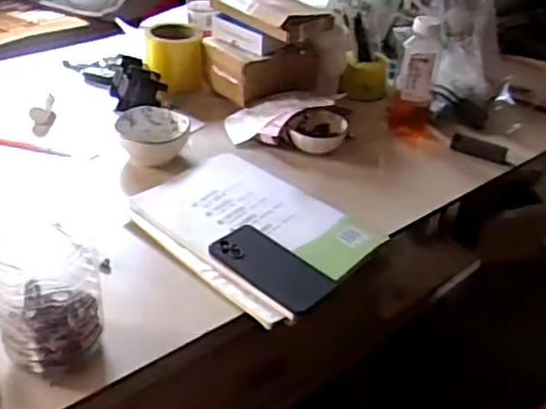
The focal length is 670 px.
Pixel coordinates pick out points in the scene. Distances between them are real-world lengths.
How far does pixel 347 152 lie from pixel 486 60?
1.414ft

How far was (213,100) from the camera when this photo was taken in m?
1.20

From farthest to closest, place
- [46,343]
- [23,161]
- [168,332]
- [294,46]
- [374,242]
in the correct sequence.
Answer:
[294,46] > [23,161] > [374,242] > [168,332] > [46,343]

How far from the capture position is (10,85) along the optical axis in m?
1.15

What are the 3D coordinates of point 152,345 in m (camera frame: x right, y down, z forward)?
(-0.129, 0.152, 0.720)

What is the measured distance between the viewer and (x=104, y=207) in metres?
0.95

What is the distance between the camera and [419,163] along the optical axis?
40.75 inches

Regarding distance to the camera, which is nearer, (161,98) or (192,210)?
(192,210)

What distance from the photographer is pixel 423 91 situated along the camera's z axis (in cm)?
106.6

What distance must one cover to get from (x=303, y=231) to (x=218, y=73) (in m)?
0.39

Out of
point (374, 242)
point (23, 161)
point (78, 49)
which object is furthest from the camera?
point (78, 49)

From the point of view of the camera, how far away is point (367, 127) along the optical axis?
43.94 inches

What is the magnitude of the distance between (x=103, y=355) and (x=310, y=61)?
2.115 feet

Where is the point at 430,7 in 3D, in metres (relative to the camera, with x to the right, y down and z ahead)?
(0.301, -0.377, 1.272)

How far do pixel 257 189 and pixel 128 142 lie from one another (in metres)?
0.22

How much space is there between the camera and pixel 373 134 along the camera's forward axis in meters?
1.10

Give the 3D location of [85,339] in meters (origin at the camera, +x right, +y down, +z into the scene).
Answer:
(-0.191, 0.137, 0.683)

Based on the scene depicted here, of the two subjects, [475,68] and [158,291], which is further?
[475,68]

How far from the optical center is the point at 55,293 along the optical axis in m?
0.69

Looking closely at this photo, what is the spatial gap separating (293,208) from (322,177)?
0.11 metres

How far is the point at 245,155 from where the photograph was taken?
3.371 ft

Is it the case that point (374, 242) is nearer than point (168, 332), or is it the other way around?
point (168, 332)

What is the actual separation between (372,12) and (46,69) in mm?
639
